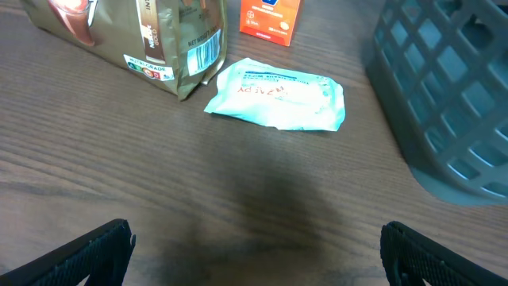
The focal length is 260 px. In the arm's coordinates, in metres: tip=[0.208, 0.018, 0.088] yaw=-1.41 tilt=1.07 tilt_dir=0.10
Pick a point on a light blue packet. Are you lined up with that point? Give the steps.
Light blue packet: pixel (286, 99)
Spot straight below the gripper: (237, 275)
Error right in the picture ≈ 0.037 m
Error up in the picture ≈ 0.140 m
Picture right, in the arm's axes = (cos(yaw), sin(yaw)) = (cos(-1.41), sin(-1.41)) = (0.160, -0.987)
Picture up, in the arm's axes = (-sin(yaw), cos(yaw)) = (0.987, 0.160)
Move = error right * picture right + error up * picture up = 0.037 * (0.160, -0.987) + 0.140 * (0.987, 0.160) = (0.144, -0.014) m
Target = tip + move = (0.208, 0.018) + (0.144, -0.014) = (0.352, 0.004) m
Distance to move = sqrt(0.144^2 + (-0.014)^2) = 0.145 m
Lined up (within 0.02 m)? 0.145 >= 0.02, so no
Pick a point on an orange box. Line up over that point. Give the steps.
Orange box: pixel (268, 16)
Spot straight below the gripper: (237, 275)
Error right in the picture ≈ 0.022 m
Error up in the picture ≈ 0.268 m
Picture right, in the arm's axes = (cos(yaw), sin(yaw)) = (cos(-1.41), sin(-1.41)) = (0.160, -0.987)
Picture up, in the arm's axes = (-sin(yaw), cos(yaw)) = (0.987, 0.160)
Move = error right * picture right + error up * picture up = 0.022 * (0.160, -0.987) + 0.268 * (0.987, 0.160) = (0.268, 0.021) m
Target = tip + move = (0.208, 0.018) + (0.268, 0.021) = (0.476, 0.039) m
Distance to move = sqrt(0.268^2 + 0.021^2) = 0.269 m
Lined up to begin with (within 0.02 m)? 0.269 >= 0.02, so no
